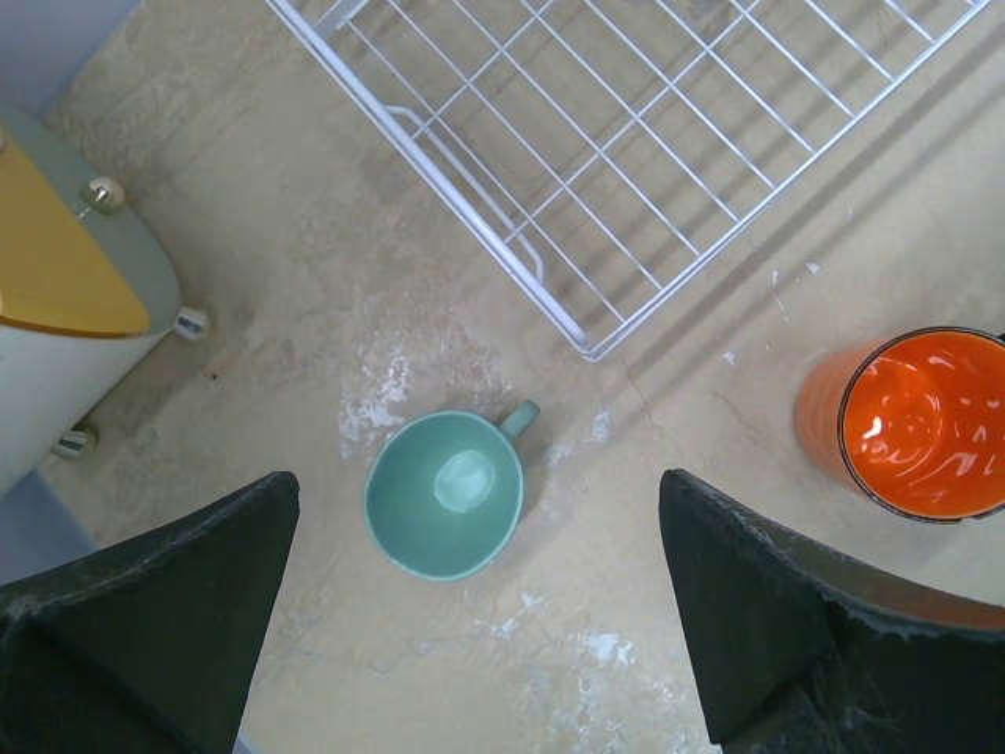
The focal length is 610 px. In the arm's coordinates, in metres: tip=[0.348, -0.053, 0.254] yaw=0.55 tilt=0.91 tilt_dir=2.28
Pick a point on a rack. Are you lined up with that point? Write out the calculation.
Rack: pixel (605, 140)
Going straight down, the gripper lands at: (570, 444)
Gap right in the image ≈ 0.024 m
Gap up in the image ≈ 0.190 m
Image right, in the arm's axes = (cos(yaw), sin(yaw)) = (cos(0.55), sin(0.55)) = (0.853, 0.523)
Image up, in the arm's axes = (-sin(yaw), cos(yaw)) = (-0.523, 0.853)
Move = gap right × image right + gap up × image up = 0.024 × (0.853, 0.523) + 0.190 × (-0.523, 0.853) = (-0.079, 0.175) m
Target = tip + move = (0.348, -0.053) + (-0.079, 0.175) = (0.269, 0.122) m
Length of the move = √((-0.079)² + 0.175²) = 0.192 m
Lined up (within 0.02 m)? 0.192 ≥ 0.02, so no
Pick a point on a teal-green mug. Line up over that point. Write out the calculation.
Teal-green mug: pixel (445, 486)
Going straight down, the gripper lands at: (570, 444)
Gap right in the image ≈ -0.079 m
Gap up in the image ≈ -0.027 m
Image right, in the arm's axes = (cos(yaw), sin(yaw)) = (cos(0.55), sin(0.55)) = (0.853, 0.523)
Image up, in the arm's axes = (-sin(yaw), cos(yaw)) = (-0.523, 0.853)
Move = gap right × image right + gap up × image up = -0.079 × (0.853, 0.523) + (-0.027) × (-0.523, 0.853) = (-0.053, -0.064) m
Target = tip + move = (0.348, -0.053) + (-0.053, -0.064) = (0.295, -0.117) m
Length of the move = √((-0.053)² + (-0.064)²) = 0.083 m
Lined up before moving (within 0.02 m)? 0.083 ≥ 0.02, so no
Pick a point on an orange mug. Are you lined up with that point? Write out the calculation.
Orange mug: pixel (902, 415)
Going straight down, the gripper lands at: (570, 444)
Gap right in the image ≈ 0.190 m
Gap up in the image ≈ 0.019 m
Image right, in the arm's axes = (cos(yaw), sin(yaw)) = (cos(0.55), sin(0.55)) = (0.853, 0.523)
Image up, in the arm's axes = (-sin(yaw), cos(yaw)) = (-0.523, 0.853)
Move = gap right × image right + gap up × image up = 0.190 × (0.853, 0.523) + 0.019 × (-0.523, 0.853) = (0.152, 0.116) m
Target = tip + move = (0.348, -0.053) + (0.152, 0.116) = (0.500, 0.063) m
Length of the move = √(0.152² + 0.116²) = 0.191 m
Lined up (within 0.02 m)? 0.191 ≥ 0.02, so no
